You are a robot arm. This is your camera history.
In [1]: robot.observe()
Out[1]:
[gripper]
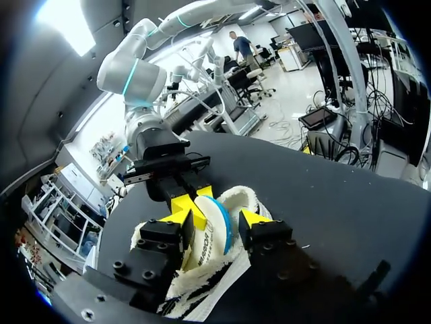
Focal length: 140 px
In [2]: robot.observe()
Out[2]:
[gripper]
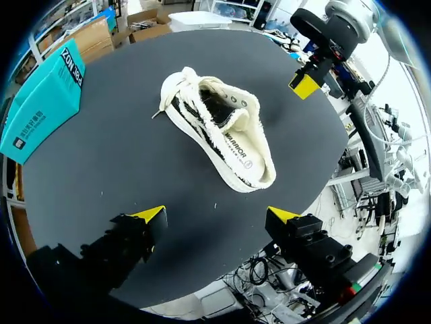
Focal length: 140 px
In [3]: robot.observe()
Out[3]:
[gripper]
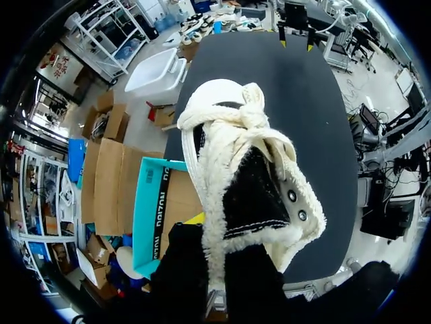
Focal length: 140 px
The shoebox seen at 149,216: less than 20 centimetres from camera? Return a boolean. False
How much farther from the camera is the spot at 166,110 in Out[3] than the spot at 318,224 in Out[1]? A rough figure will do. 96 centimetres.
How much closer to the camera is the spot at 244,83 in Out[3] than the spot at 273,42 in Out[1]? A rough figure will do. 379 centimetres.
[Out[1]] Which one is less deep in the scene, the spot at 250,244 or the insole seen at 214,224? The spot at 250,244.
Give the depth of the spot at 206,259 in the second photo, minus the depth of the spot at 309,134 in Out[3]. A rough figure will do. -19 centimetres.
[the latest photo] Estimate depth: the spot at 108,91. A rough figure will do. 135 centimetres.
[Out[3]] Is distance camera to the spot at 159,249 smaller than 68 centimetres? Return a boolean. True
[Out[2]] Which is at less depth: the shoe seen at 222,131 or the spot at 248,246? The shoe seen at 222,131.
